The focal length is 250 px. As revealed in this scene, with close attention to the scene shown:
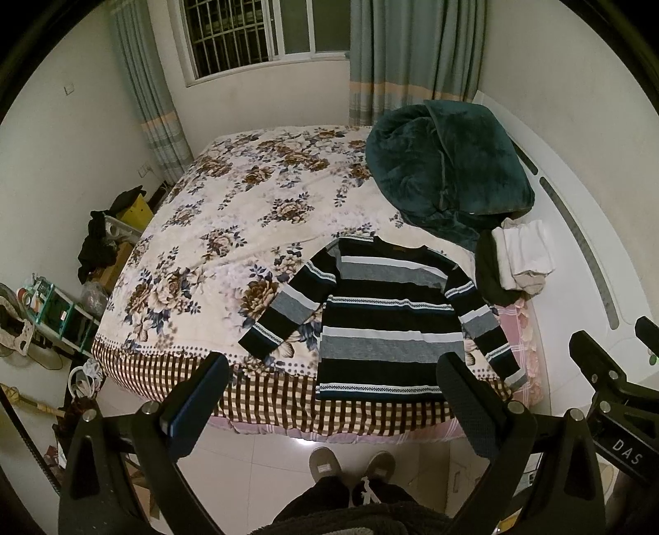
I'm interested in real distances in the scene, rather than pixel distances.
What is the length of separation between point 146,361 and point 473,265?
1256mm

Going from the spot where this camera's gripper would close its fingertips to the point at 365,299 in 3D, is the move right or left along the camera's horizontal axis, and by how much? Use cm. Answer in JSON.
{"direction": "right", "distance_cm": 10.7}

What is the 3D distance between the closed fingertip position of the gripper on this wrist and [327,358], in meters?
0.596

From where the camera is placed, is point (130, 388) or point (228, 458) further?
point (228, 458)

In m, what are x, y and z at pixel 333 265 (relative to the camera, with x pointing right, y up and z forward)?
(0.004, 0.044, 0.881)

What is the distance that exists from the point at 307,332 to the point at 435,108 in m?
1.154

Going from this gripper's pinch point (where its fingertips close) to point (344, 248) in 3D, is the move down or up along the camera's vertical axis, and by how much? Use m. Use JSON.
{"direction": "up", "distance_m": 0.142}

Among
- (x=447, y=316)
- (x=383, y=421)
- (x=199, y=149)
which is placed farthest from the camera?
(x=199, y=149)

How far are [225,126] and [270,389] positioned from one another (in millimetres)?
2010

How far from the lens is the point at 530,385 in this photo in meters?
0.616

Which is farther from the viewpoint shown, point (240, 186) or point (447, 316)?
point (240, 186)

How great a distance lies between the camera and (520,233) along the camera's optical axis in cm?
81.6

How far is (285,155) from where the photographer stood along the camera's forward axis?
1.270 metres

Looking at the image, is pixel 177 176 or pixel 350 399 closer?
pixel 350 399

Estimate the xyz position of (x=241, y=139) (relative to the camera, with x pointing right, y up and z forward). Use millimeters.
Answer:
(-617, 938, 1453)

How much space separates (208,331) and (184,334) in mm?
94

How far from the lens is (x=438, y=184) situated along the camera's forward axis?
928 millimetres

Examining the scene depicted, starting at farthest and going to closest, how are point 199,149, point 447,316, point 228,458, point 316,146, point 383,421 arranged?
point 199,149
point 316,146
point 228,458
point 447,316
point 383,421

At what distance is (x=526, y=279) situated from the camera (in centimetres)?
75.6

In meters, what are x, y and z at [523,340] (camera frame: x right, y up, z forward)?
(0.694, -0.229, 0.705)

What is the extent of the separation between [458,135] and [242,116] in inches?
62.63

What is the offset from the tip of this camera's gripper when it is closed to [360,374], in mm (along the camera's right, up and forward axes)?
(78, -233, 536)

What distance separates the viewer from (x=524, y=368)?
650 mm

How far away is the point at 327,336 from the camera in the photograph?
2.413 feet

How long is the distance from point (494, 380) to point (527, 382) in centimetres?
16.9

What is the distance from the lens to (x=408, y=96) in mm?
1335

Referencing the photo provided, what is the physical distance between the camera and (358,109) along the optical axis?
1.443 m
